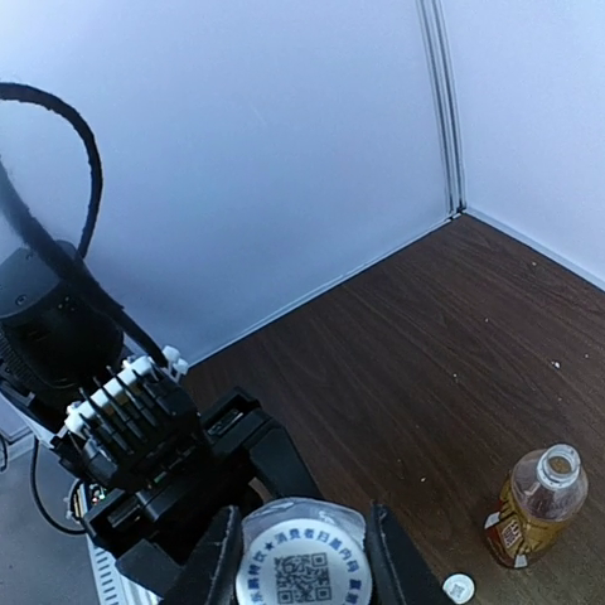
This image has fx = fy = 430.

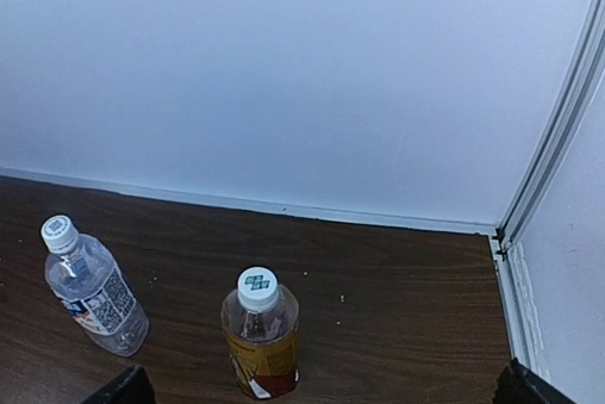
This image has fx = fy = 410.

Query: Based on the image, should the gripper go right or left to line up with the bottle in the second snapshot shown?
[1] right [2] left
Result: 2
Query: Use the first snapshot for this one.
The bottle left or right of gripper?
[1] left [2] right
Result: 2
